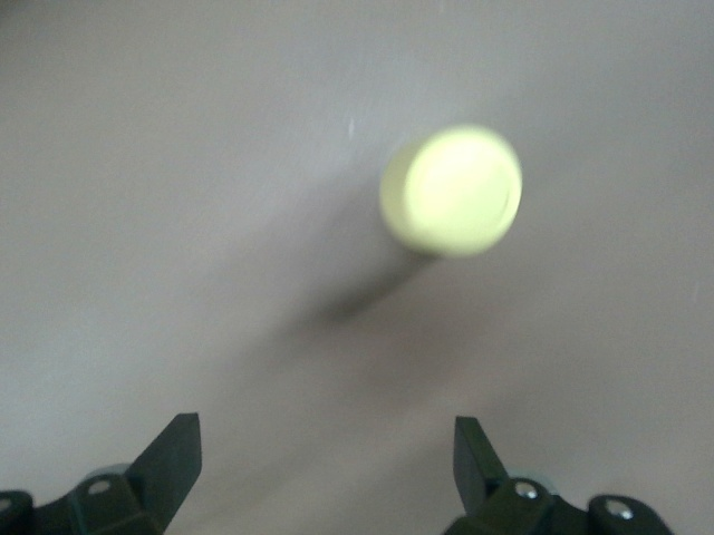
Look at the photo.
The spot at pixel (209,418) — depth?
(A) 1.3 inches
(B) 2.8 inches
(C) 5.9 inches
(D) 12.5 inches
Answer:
D
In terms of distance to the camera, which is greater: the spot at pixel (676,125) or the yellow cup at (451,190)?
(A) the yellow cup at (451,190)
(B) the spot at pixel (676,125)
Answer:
B
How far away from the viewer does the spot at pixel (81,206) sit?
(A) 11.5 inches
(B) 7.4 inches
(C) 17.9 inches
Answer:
A
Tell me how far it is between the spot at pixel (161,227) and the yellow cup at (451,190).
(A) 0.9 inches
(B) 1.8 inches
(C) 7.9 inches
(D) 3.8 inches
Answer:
C
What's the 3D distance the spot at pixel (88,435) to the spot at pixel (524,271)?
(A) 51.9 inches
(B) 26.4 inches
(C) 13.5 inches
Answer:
C
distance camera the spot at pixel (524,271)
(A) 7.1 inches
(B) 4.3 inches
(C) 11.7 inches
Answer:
C
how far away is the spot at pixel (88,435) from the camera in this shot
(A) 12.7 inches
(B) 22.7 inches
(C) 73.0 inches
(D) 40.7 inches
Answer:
A
